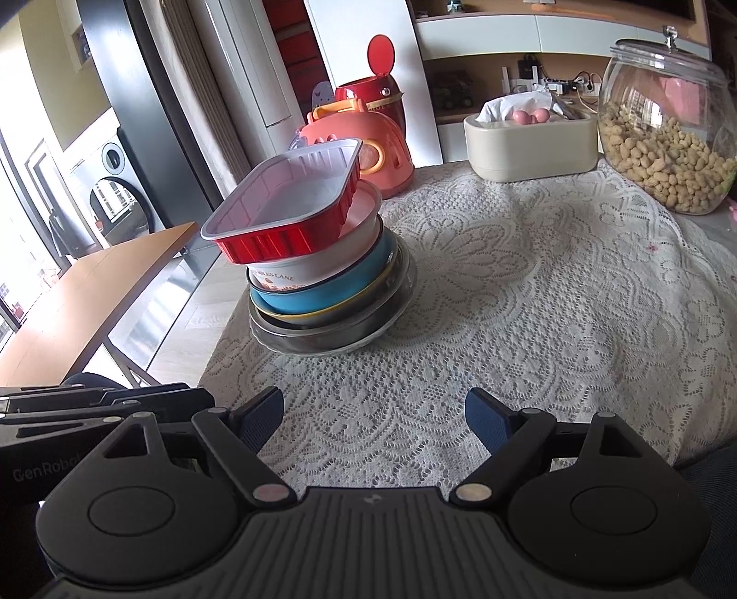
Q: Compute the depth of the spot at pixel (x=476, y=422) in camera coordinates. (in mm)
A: approx. 120 millimeters
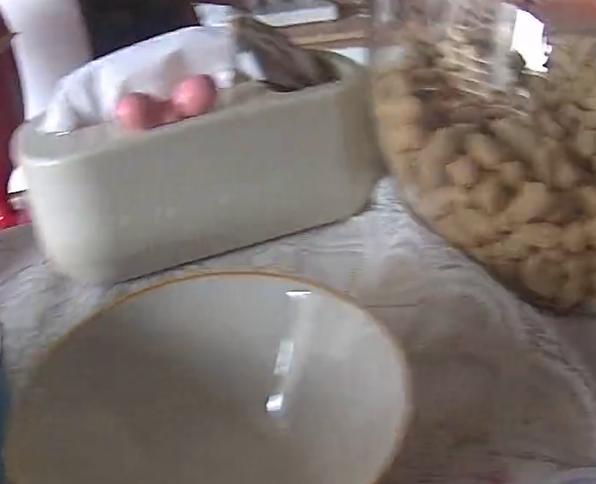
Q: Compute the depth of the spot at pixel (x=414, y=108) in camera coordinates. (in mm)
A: approx. 354 millimeters
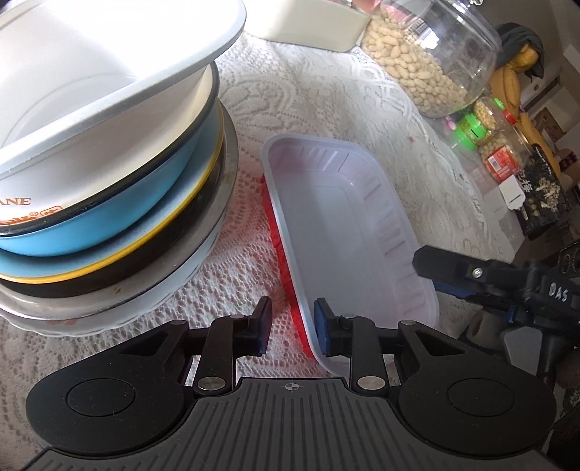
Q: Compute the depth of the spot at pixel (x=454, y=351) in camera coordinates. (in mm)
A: approx. 71 millimeters
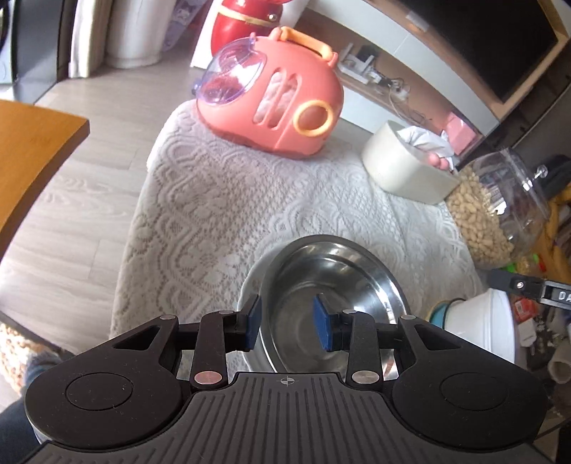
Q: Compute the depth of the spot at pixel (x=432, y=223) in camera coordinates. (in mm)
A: approx. 528 millimeters
